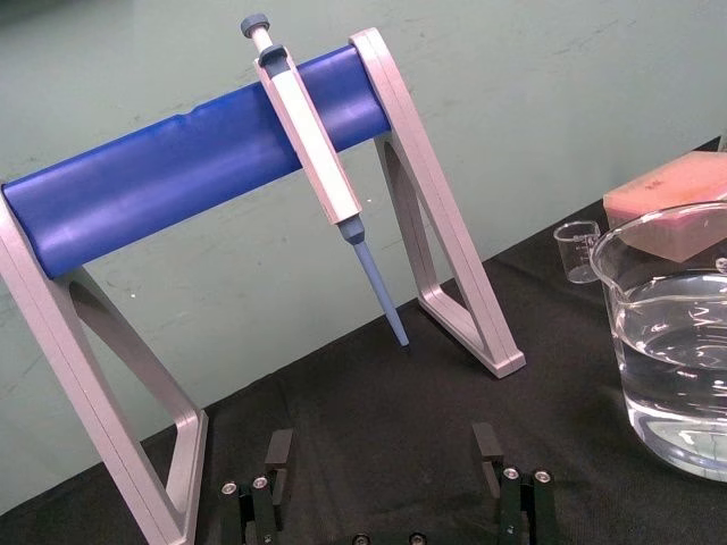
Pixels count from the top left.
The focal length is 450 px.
Okay, point 552,40 versus point 558,382: which one's closer to the camera? That's point 558,382.
From the camera, how far is point 418,363? The camera is 37.2 cm from point 418,363.
Can you estimate how far point 651,49 is from point 661,229? Just about 75.2 cm.
distance camera point 651,49 I'd estimate 77.1 cm.
Point 429,321 or point 661,229: which one is farther away from the camera? Point 429,321 is the more distant one.
What's the depth to point 109,116? Estimated at 54.7 cm.
Straight-line distance, point 109,116 to point 418,363? Just about 48.0 cm.
